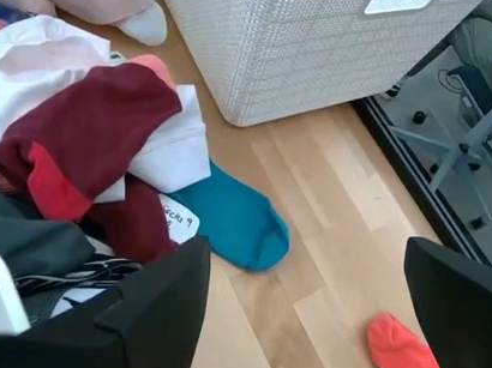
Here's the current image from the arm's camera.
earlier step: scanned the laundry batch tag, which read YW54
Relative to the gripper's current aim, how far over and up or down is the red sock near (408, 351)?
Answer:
Depth aside, aligning with the red sock near (408, 351) needs a move of 4.4 inches right and 8.3 inches down.
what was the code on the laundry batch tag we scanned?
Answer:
YW54
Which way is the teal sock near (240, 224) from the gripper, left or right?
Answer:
For alignment with the teal sock near (240, 224), the direction of travel is left.
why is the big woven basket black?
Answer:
it isn't, it's white
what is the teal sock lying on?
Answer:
a light wood surface
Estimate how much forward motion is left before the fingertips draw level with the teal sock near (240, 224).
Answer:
The along-axis distance from the fingertips to the teal sock near (240, 224) works out to 10.1 inches.
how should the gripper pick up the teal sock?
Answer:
pinch the fabric near the toe and lift gently so nearby clothes don't get dragged along.
